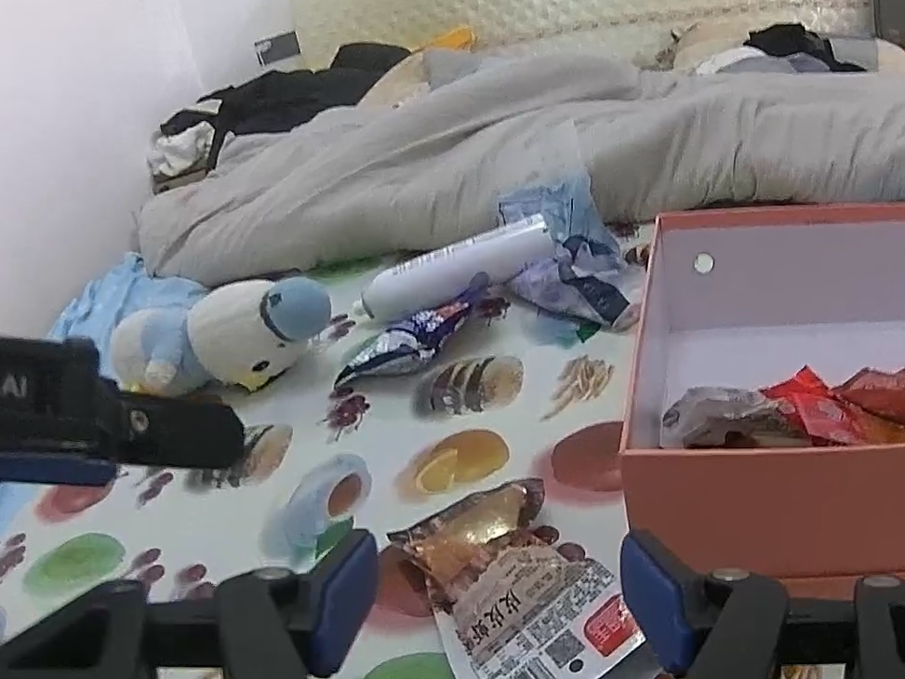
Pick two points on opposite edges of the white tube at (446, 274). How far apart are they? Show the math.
True span ≈ 22.4 cm
Edges: (361, 305), (551, 236)
Span in pixels = √((551 - 361)² + (305 - 236)²) = 202 px
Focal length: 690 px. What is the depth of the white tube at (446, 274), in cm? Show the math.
Distance from the camera = focal length × true span / span in pixels = 690 × 22.4 / 202 = 76.5 cm
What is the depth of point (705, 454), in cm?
30.7
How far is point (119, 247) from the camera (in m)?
1.802
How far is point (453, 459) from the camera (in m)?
0.549
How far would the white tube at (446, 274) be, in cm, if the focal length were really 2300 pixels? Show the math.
Distance from the camera = focal length × true span / span in pixels = 2300 × 22.4 / 202 = 255.0 cm
